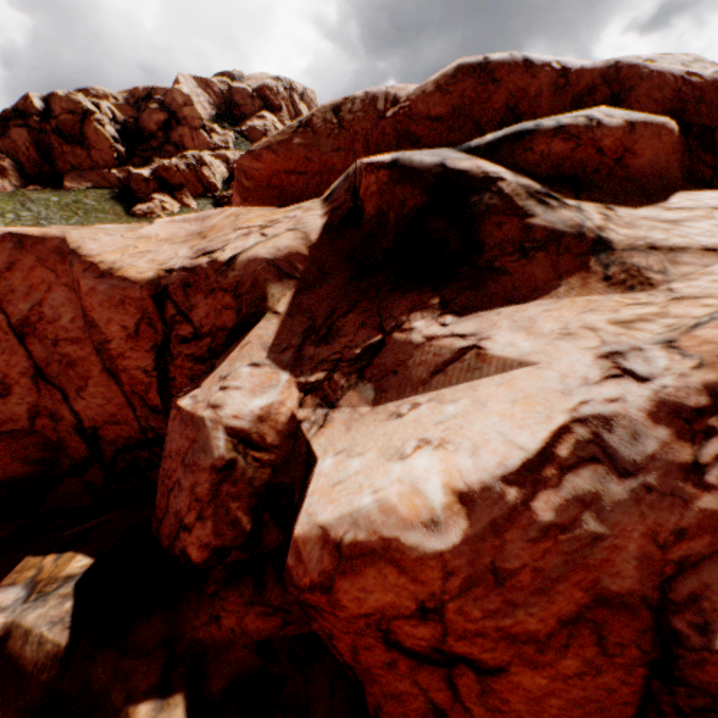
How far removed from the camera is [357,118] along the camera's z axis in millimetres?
21768

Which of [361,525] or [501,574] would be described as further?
[361,525]

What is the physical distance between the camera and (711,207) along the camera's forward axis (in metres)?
12.7

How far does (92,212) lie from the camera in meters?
54.1

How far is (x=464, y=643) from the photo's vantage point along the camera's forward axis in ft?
21.9

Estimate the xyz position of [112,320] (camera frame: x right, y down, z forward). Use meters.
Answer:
(-8.58, -1.39, 16.11)

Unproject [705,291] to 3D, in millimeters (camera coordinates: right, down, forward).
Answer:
(7077, -1397, 9263)

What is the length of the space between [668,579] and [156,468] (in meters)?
16.3

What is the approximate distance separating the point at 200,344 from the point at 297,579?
9.51 metres

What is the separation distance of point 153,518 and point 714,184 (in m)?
20.7

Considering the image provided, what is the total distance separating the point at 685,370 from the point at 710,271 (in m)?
4.12

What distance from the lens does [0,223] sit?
47598 mm

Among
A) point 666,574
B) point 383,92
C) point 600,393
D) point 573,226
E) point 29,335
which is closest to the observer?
point 666,574

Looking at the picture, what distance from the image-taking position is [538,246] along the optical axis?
12.2 metres

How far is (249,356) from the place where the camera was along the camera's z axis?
1251 centimetres

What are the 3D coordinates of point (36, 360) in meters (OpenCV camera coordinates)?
(-12.67, 0.01, 18.26)

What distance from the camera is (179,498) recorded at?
11.2 metres

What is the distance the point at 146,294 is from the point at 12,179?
176 feet

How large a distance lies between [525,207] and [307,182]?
13.1 m

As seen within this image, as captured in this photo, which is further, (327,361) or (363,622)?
(327,361)

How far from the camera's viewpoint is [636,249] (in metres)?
11.2

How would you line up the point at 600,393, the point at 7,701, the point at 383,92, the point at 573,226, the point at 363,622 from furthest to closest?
the point at 383,92 > the point at 573,226 > the point at 7,701 > the point at 600,393 > the point at 363,622

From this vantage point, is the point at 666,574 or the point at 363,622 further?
the point at 363,622
